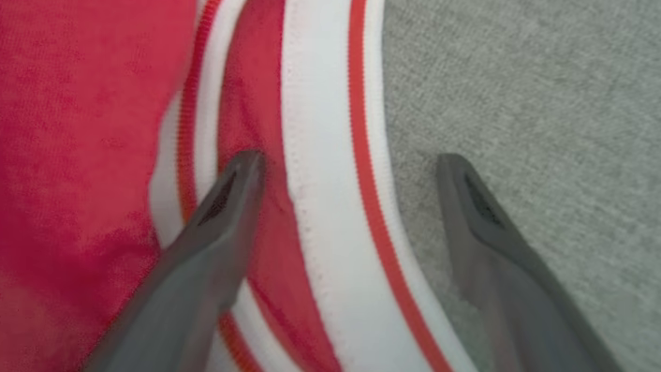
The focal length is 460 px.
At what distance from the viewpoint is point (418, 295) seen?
90 mm

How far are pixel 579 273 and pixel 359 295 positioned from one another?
0.142 feet

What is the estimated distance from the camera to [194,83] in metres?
0.095

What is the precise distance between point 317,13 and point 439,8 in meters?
0.028

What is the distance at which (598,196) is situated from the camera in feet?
0.312

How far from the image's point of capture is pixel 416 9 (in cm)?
10.0

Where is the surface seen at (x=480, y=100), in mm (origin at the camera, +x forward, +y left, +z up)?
(97, -32, 18)

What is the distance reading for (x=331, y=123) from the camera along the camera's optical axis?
0.095 meters

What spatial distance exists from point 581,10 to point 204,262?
9.9cm

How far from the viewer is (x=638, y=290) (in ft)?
0.304

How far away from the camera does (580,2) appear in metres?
0.104

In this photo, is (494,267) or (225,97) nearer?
(494,267)

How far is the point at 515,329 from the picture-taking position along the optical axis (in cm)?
7.1

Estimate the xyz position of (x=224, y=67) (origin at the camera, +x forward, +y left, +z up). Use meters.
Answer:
(0.096, 0.023, 0.025)

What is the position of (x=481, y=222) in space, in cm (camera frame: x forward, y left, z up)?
(8.2, -2.6, -0.6)

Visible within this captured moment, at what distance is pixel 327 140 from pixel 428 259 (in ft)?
0.100

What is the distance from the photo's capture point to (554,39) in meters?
0.101

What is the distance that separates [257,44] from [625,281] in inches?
3.49
